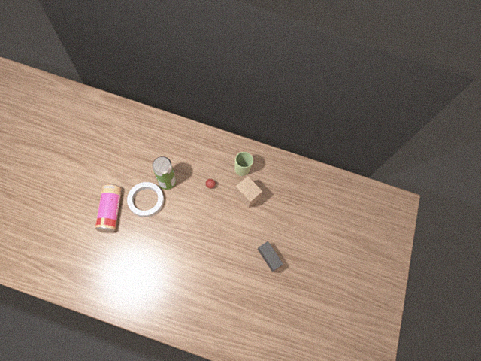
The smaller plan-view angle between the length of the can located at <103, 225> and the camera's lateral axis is 88 degrees.
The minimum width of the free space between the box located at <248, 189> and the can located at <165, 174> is 183 millimeters.
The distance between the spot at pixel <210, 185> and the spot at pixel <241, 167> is 109 millimeters.
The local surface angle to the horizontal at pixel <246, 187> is 0 degrees.
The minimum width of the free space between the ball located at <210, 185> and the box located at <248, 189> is 63 millimeters.
